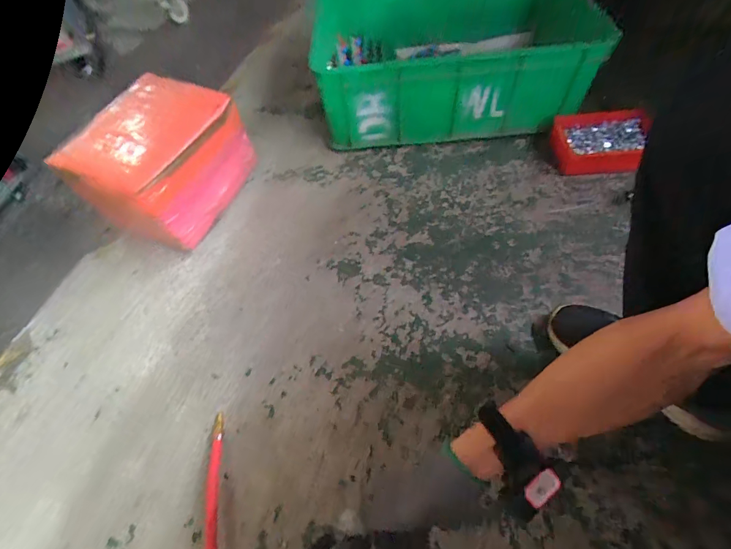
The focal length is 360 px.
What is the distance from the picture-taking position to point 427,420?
0.561 meters

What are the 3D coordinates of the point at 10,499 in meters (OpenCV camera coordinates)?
(-0.547, 0.346, 0.550)

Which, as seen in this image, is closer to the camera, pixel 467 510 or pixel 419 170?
pixel 467 510

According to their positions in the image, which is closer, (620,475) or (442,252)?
(620,475)

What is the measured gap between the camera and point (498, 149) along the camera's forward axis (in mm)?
908

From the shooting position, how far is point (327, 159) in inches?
34.92

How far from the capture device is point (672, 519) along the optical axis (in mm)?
471

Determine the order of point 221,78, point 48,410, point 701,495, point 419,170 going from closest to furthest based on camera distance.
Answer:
point 701,495
point 48,410
point 419,170
point 221,78

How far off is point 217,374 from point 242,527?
9.24 inches

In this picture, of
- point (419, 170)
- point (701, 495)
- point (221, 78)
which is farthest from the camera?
point (221, 78)

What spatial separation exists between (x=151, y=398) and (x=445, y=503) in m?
0.506

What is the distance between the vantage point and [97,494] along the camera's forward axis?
549 mm

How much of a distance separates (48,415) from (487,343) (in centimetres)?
76.6

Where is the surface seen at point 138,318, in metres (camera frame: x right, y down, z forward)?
(-0.448, 0.087, 0.702)

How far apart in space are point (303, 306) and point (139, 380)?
0.313 metres

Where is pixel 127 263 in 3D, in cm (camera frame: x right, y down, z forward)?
(-51.4, -2.3, 77.1)

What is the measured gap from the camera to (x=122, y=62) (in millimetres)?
1186

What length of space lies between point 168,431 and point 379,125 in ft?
2.551

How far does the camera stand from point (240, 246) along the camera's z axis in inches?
30.36

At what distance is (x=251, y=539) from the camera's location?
19.68 inches

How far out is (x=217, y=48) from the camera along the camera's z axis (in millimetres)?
1212

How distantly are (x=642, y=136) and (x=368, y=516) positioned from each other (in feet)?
3.207

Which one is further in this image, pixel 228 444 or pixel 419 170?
pixel 419 170
